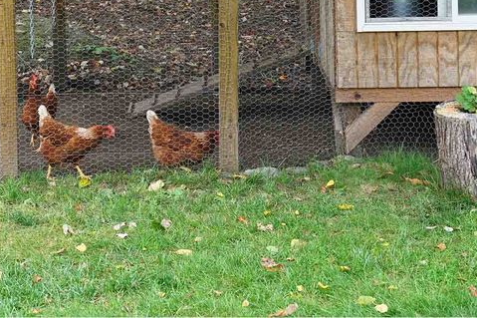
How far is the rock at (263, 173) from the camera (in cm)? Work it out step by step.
Endpoints: (243, 172), (280, 172)
Actual size ≈ 25.4 cm
Size in pixels = 280 - 243 = 37 px
Focal length ≈ 870 px
Depth = focal length × actual size / size in pixels = 870 × 25.4 / 37 = 597.2 cm
